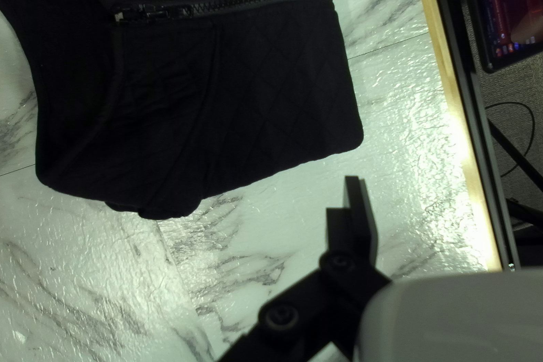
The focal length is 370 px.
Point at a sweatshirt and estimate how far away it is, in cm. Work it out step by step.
Location: (270, 89)
Edges: (38, 109), (357, 109)
Apparent span = 357 − 38 = 319 px
Actual span ≈ 27.8 cm
Depth = focal length × actual span ÷ apparent span = 370 × 27.8 ÷ 319 = 32.2 cm
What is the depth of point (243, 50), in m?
0.33
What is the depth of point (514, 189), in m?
1.32
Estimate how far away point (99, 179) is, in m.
0.32
